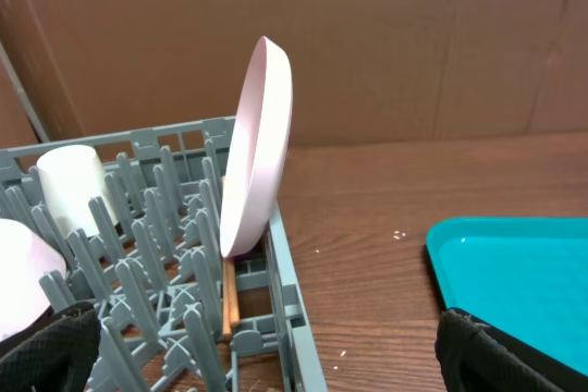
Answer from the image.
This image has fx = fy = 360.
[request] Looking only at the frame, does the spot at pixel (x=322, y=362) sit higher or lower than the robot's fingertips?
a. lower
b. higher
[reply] a. lower
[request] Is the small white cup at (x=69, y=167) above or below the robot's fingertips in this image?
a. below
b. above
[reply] b. above
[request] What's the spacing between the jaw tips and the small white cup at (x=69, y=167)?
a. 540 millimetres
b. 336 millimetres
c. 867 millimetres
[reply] b. 336 millimetres
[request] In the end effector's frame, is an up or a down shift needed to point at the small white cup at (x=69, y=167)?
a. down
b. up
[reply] a. down
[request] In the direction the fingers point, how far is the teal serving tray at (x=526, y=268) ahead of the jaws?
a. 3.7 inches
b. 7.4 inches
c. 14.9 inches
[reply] b. 7.4 inches
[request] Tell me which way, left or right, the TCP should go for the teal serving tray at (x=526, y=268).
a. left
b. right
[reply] b. right
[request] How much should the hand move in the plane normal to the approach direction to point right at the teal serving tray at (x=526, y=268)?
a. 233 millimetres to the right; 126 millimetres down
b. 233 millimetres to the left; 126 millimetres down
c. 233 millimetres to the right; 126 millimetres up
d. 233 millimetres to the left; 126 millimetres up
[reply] a. 233 millimetres to the right; 126 millimetres down
